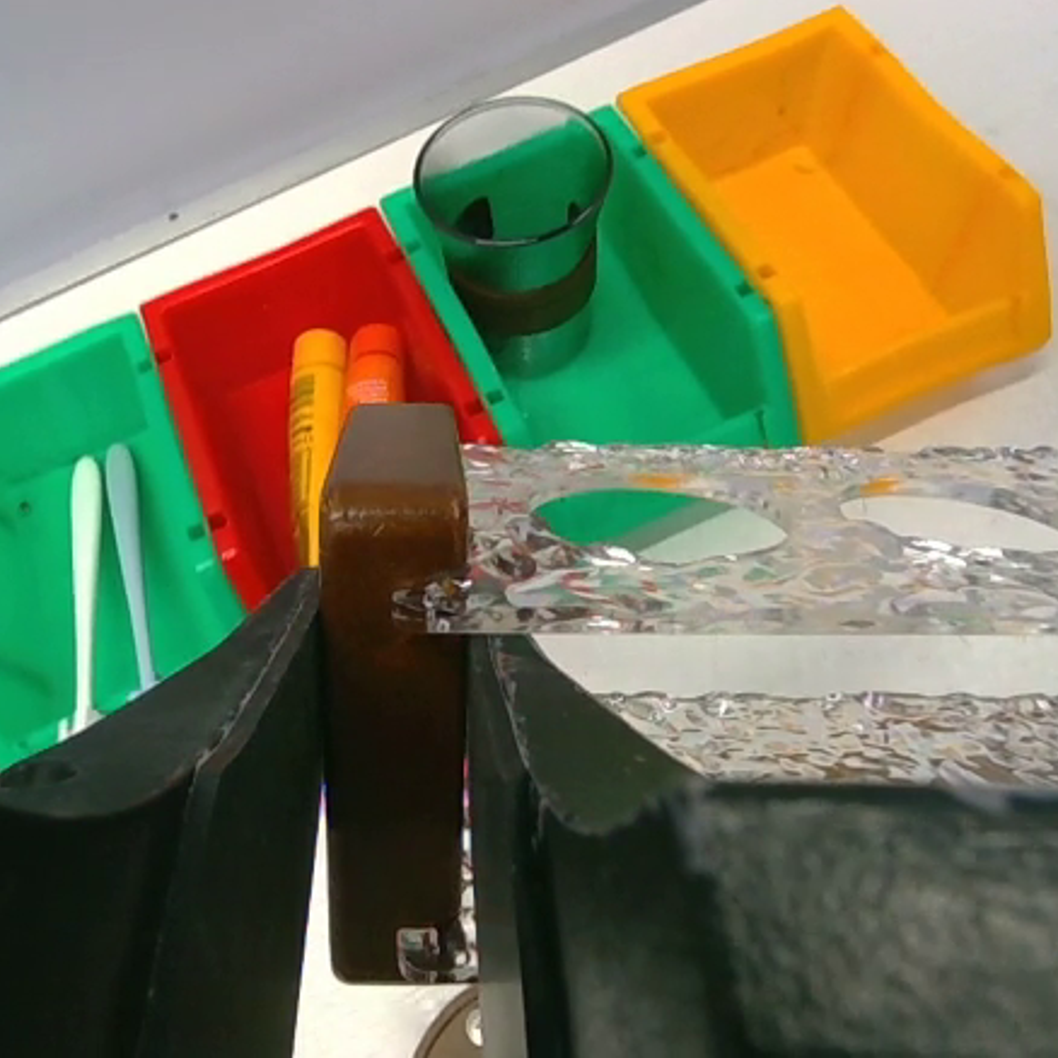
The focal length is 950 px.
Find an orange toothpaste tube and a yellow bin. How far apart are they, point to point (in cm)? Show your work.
Orange toothpaste tube: at (320, 358), depth ≈ 46.5 cm
Yellow bin: at (887, 237), depth ≈ 46.9 cm
Offset in the image plane ≈ 28.8 cm
Depth offset = 46.9 - 46.5 = 0.4 cm
Straight-line distance = √(offset in the image plane² + depth offset²) = √(28.8² + 0.4²) = 28.8 cm
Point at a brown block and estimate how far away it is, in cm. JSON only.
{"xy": [394, 501], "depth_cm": 12.0}
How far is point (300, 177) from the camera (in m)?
0.582
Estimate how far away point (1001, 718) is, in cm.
19.2
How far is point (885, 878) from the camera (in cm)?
3.1
